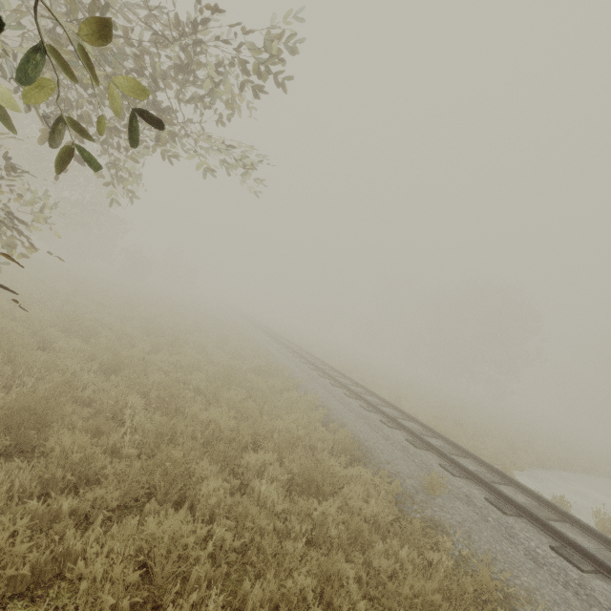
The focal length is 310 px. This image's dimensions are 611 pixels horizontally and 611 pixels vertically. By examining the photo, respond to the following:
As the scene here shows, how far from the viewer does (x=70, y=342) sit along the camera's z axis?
7.80 meters

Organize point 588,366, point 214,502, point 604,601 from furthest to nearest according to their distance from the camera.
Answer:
point 588,366 > point 604,601 > point 214,502

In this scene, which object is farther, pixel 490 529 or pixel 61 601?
pixel 490 529

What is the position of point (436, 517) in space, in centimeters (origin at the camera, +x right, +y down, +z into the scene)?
(232, 376, 541)

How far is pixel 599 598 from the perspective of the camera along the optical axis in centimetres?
430

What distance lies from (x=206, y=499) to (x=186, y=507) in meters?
0.33

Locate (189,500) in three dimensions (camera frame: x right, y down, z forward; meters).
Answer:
(-1.51, 2.54, 3.97)

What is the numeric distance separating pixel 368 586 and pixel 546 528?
4.13m

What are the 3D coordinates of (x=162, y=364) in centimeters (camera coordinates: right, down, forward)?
(-412, 169, 881)

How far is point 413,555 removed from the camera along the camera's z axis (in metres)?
4.34

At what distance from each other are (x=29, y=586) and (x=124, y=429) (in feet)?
7.98

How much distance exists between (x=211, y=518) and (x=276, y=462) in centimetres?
175

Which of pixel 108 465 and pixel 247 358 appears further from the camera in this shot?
pixel 247 358

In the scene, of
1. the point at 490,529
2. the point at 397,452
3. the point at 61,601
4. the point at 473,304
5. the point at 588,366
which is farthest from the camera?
the point at 588,366

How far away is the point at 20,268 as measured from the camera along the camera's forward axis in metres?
14.8

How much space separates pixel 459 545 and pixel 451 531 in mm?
268

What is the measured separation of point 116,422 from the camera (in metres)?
5.61

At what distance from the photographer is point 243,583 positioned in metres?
3.15

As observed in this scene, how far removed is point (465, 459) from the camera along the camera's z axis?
8.77m

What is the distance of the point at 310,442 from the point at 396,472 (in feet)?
6.47

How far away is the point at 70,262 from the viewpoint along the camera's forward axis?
93.9 ft

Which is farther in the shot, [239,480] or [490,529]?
[490,529]
